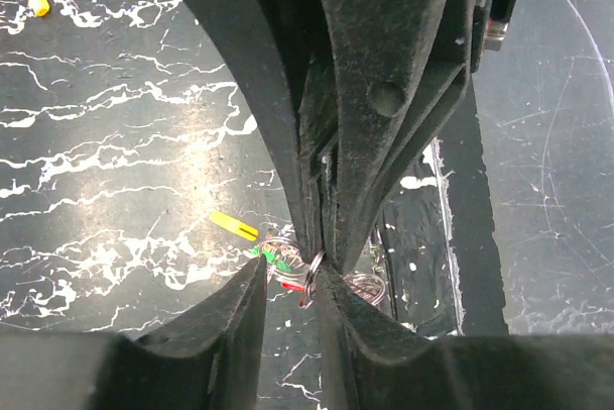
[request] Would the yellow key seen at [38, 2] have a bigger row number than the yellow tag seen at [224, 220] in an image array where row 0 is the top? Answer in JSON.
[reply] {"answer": "no"}
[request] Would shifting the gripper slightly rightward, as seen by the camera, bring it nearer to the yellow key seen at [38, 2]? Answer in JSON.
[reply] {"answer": "no"}
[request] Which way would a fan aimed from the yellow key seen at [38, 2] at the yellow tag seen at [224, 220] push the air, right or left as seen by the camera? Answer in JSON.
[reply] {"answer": "right"}
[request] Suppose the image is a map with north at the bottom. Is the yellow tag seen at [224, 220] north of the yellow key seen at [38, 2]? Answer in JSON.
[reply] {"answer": "yes"}
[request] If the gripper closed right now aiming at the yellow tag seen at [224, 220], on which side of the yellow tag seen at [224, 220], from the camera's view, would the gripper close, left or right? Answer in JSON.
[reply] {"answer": "right"}
